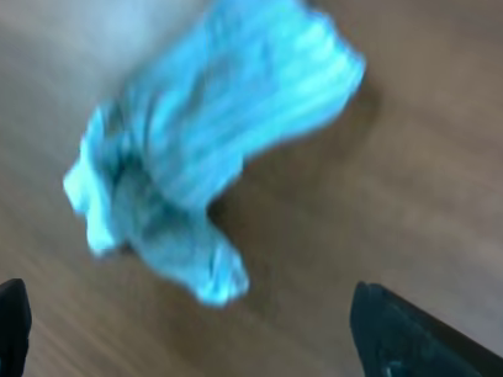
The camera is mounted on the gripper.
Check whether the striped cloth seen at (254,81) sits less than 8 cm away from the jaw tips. No
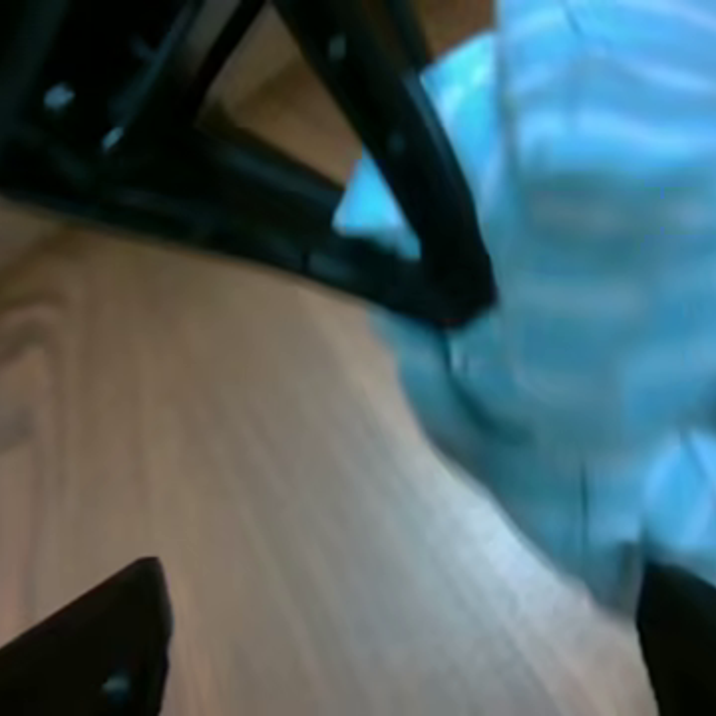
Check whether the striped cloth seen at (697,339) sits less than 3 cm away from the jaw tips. No
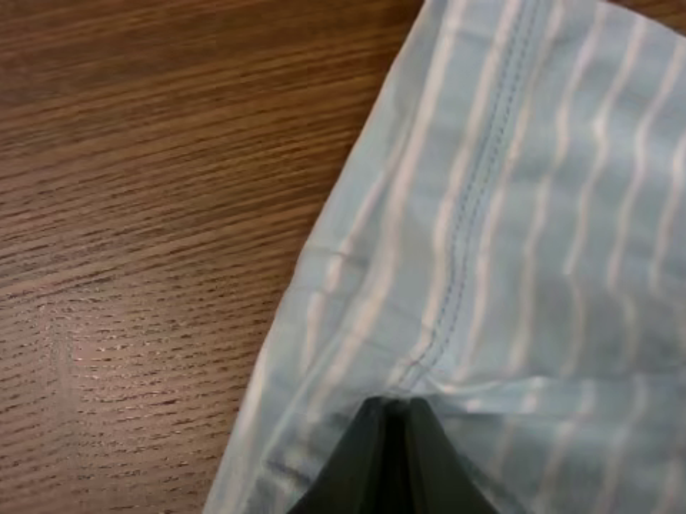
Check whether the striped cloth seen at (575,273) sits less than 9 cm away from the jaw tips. Yes
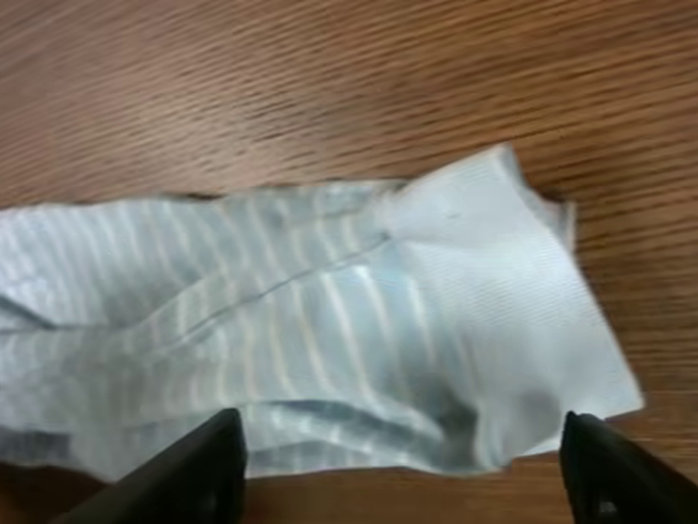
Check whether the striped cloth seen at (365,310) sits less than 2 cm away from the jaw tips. No
